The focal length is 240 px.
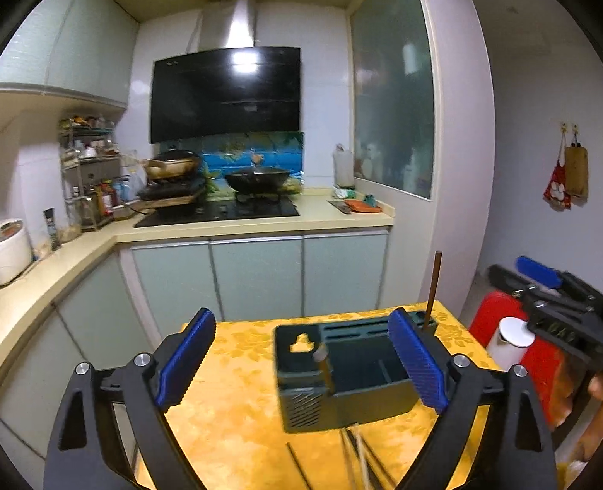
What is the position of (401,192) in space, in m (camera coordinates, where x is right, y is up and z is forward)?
(0.401, 0.213, 0.887)

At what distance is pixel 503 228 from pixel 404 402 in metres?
2.064

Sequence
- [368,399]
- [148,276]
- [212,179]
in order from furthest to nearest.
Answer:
[212,179]
[148,276]
[368,399]

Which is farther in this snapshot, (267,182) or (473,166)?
(267,182)

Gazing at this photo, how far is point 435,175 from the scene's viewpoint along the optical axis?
66.1 centimetres

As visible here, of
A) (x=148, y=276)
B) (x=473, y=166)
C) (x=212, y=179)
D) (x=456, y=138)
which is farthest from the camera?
(x=212, y=179)

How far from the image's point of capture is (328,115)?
1.278 meters

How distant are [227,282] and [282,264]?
244 mm

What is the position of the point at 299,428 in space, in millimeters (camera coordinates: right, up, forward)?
(-2, -256, 261)

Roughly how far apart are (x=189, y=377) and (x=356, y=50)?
1.611m

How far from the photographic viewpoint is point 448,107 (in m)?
0.559

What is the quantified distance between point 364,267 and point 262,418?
829mm

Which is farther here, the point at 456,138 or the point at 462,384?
the point at 456,138

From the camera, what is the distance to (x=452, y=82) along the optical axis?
526mm

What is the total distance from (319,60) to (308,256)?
3.907 feet

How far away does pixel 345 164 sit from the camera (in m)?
1.295

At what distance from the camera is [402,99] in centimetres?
76.2

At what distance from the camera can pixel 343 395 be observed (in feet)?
0.749

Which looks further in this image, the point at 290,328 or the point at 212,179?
the point at 212,179

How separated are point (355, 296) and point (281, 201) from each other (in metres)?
0.585

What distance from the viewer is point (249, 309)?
1006mm

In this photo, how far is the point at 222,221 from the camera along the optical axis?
0.911 meters

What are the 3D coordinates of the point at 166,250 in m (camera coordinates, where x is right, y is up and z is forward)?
(-0.537, -0.018, 0.843)
